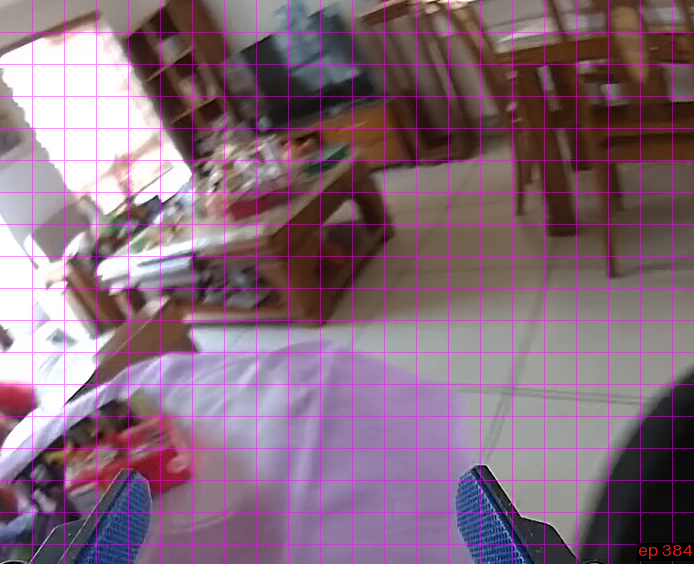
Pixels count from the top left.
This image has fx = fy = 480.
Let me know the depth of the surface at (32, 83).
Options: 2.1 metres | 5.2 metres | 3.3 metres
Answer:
3.3 metres
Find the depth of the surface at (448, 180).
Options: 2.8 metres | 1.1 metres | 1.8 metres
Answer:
2.8 metres
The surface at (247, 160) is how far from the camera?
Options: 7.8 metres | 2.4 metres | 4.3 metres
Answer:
2.4 metres
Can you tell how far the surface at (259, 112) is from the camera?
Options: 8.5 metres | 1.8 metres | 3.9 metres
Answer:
3.9 metres
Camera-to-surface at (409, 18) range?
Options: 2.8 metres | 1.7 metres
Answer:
2.8 metres
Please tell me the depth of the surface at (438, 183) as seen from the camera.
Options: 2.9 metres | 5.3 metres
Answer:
2.9 metres
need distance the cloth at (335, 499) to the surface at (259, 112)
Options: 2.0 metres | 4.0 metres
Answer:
4.0 metres
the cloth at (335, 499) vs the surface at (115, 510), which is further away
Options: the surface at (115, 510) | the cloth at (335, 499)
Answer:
the cloth at (335, 499)
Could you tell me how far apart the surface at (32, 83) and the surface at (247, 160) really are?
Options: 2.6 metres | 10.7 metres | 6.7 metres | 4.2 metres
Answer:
2.6 metres
